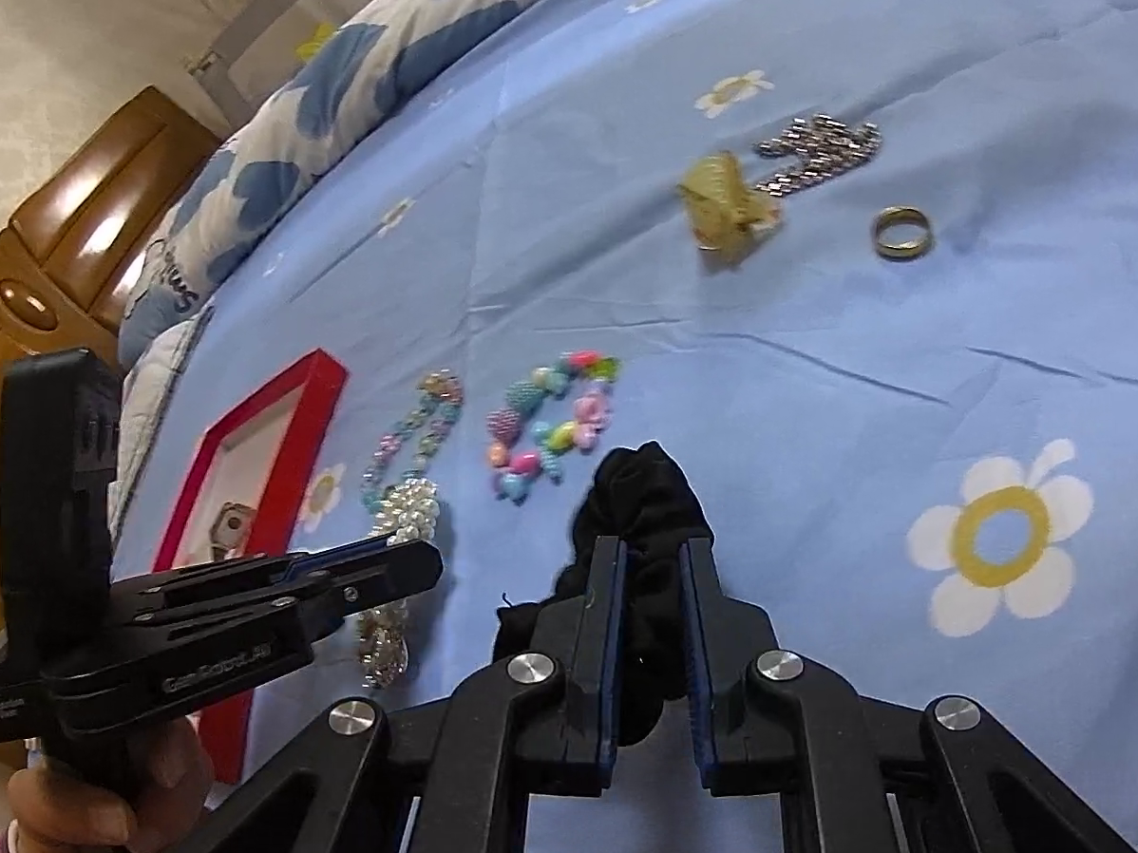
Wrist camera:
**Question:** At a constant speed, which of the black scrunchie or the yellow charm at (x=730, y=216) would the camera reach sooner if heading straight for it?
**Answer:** the black scrunchie

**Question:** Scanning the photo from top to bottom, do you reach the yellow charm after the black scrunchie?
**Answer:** no

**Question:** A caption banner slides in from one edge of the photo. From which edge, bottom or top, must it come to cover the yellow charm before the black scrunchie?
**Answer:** top

